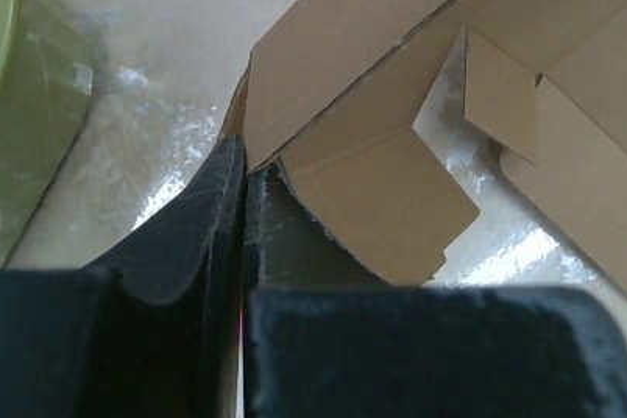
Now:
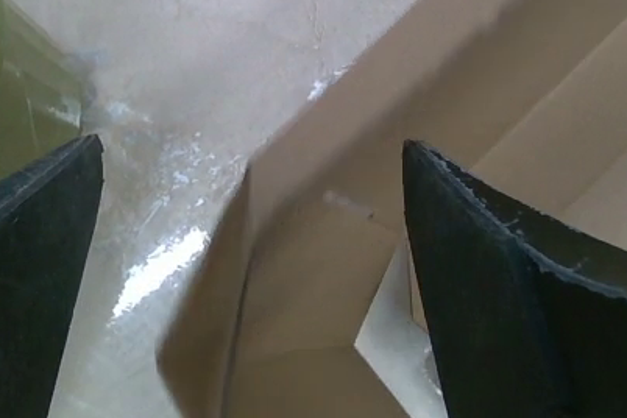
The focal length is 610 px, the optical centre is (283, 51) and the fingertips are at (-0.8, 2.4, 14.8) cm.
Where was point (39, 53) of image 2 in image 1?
[49, 12]
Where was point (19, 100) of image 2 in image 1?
[36, 64]
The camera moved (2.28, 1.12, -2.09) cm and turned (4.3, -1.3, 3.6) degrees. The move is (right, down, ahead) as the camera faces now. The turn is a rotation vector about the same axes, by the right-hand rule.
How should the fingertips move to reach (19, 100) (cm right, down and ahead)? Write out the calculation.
In image 1: (36, 64)
Lens distortion: small
Corrected for the turn = (36, 64) rotated by (-4.3, 1.3, -3.6) degrees = (53, 125)
Disparity in x = 53 - 19 = 34 px
Pixels from centre = 53 - 283 = -230 px
Depth = (focal length * move right - pixels from centre * move ahead) / disparity = (610 * 2.28 - (-230) * (-2.09)) / 34 = (1390.8 - 480.7) / 34 = 910.1 / 34 = 26.8 cm
Right of the camera = (x - centre x) * depth / focal length = (19 - 283) * 26.8 / 610 = -11.6 cm
Down from the camera = (y - centre y) * depth / focal length = (100 - 51) * 26.8 / 610 = 2.2 cm
From the fingertips = (right, down, depth) - fingertips = (-11.6, 2.2, 26.8) - (-0.8, 2.4, 14.8) = (-10.8, -0.2, 12.0) cm
Between the fingers? no
